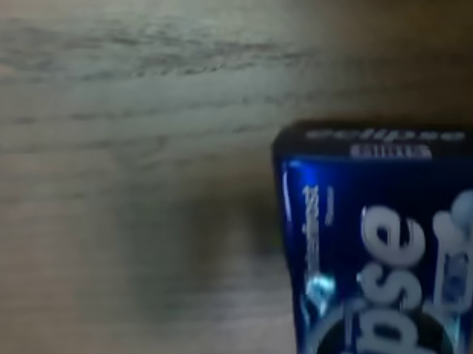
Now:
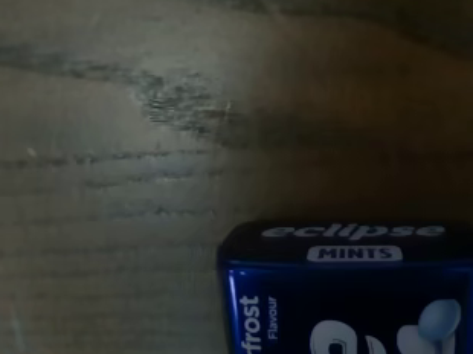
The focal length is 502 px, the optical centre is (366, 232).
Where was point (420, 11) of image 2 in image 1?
out of view
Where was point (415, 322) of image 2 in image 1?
moved
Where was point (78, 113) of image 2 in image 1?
out of view
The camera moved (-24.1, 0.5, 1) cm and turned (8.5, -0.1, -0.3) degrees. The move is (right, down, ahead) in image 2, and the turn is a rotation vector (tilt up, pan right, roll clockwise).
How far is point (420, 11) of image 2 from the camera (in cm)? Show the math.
Match in image 1: out of view, so can't triangulate
Depth by eye ≈ 7.8 cm
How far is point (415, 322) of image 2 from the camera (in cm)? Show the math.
Match in image 1: it moved, so can't triangulate
Depth by eye ≈ 6.5 cm
